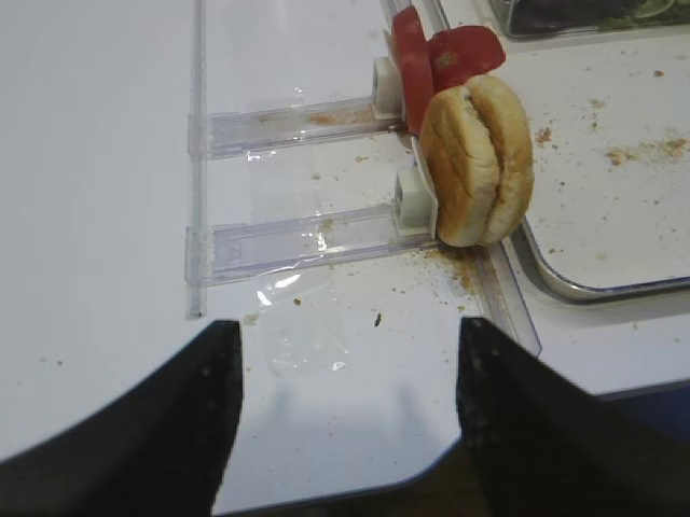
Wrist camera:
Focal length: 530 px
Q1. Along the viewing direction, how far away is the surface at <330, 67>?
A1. ~42.1 cm

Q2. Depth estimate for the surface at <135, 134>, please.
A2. ~39.0 cm

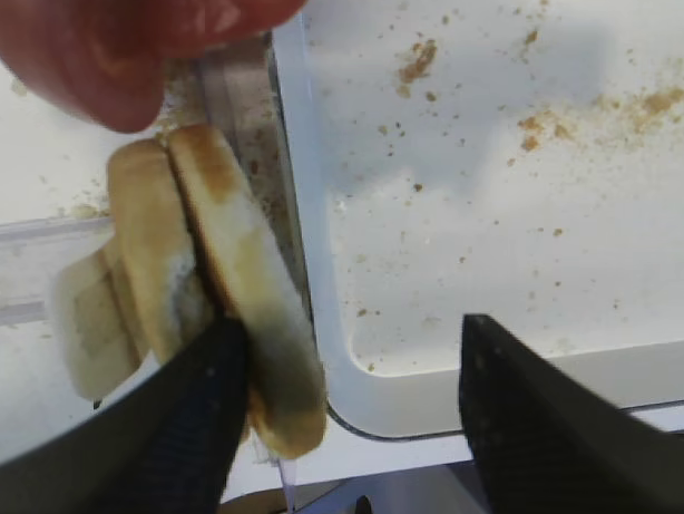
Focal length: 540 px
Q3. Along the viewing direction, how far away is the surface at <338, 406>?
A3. ~20.2 cm

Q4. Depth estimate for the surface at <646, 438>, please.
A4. ~7.1 cm

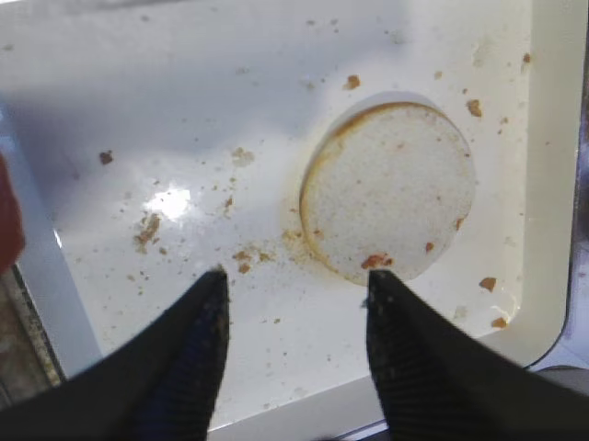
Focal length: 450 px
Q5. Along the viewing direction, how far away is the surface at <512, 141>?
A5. ~23.7 cm

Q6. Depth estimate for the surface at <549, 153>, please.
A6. ~23.2 cm

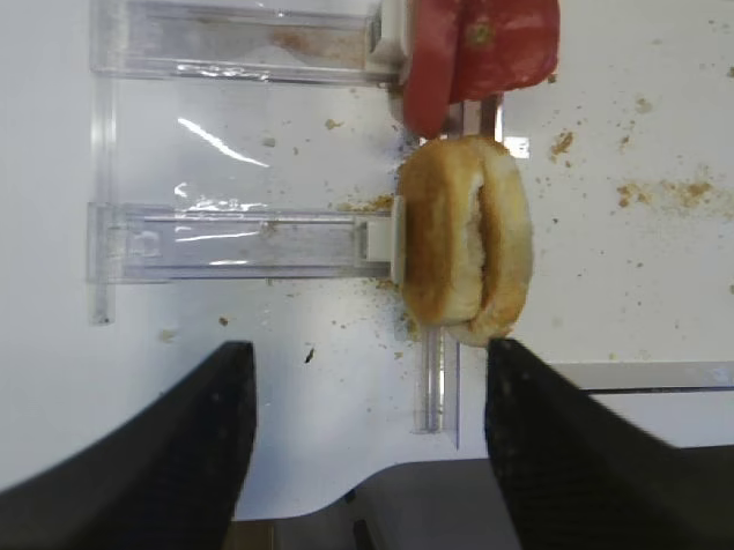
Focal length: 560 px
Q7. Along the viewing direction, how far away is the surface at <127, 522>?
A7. ~6.1 cm

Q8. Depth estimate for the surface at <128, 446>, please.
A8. ~7.8 cm

